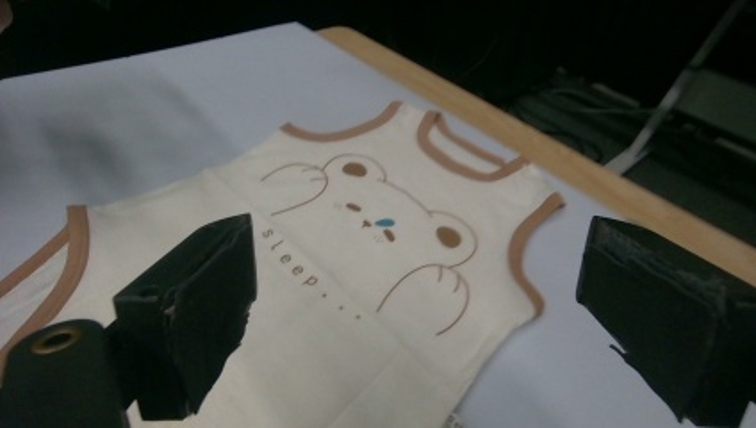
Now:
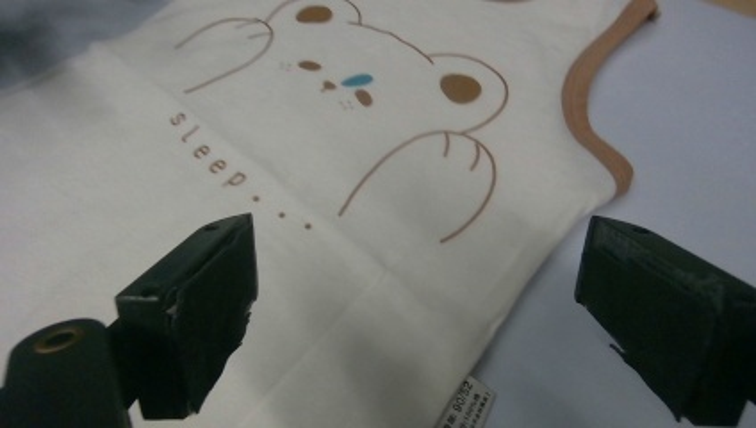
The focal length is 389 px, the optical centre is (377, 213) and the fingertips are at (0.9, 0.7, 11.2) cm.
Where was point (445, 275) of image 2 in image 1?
[439, 355]
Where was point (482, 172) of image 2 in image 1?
[461, 294]
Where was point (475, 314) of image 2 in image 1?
[455, 379]
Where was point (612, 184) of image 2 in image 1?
[533, 311]
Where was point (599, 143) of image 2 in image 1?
[527, 284]
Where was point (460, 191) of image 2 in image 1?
[448, 305]
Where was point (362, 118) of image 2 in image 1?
[389, 249]
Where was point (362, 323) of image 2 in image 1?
[392, 380]
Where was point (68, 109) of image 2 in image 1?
[190, 215]
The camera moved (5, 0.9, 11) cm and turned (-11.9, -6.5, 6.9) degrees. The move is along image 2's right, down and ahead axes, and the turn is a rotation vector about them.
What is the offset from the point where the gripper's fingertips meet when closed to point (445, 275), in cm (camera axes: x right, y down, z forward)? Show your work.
In image 1: (439, 355)
Lens distortion: small
Corrected for the turn = (439, 355) rotated by (11.9, 6.5, -6.9) degrees = (493, 261)
Parallax in x = 493 − 445 = 48 px
Pixels from centre = 493 − 377 = 116 px
Depth = (focal length × move right − pixels from centre × move ahead) ÷ parallax = (389 × 5 − 116 × 11) ÷ 48 = (1945 − 1276) ÷ 48 = 669 ÷ 48 = 13.9 cm
Right of the camera = (x − centre x) × depth ÷ focal length = (445 − 377) × 13.9 ÷ 389 = 2.4 cm
Down from the camera = (y − centre y) × depth ÷ focal length = (275 − 213) × 13.9 ÷ 389 = 2.2 cm
Offset = (right, down, depth) − fingertips = (2.4, 2.2, 13.9) − (0.9, 0.7, 11.2) = (1.5, 1.5, 2.7) cm
Between the fingers? no
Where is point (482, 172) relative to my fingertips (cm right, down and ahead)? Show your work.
In image 1: (461, 294)
Lens distortion: small
Corrected for the turn = (461, 294) rotated by (11.9, 6.5, -6.9) degrees = (511, 200)
Parallax in x = 511 − 482 = 29 px
Pixels from centre = 511 − 377 = 134 px
Depth = (focal length × move right − pixels from centre × move ahead) ÷ parallax = (389 × 5 − 134 × 11) ÷ 29 = (1945 − 1474) ÷ 29 = 471 ÷ 29 = 16.2 cm
Right of the camera = (x − centre x) × depth ÷ focal length = (482 − 377) × 16.2 ÷ 389 = 4.4 cm
Down from the camera = (y − centre y) × depth ÷ focal length = (172 − 213) × 16.2 ÷ 389 = -1.7 cm
Offset = (right, down, depth) − fingertips = (4.4, -1.7, 16.2) − (0.9, 0.7, 11.2) = (3.5, -2.4, 5.0) cm
Between the fingers? no
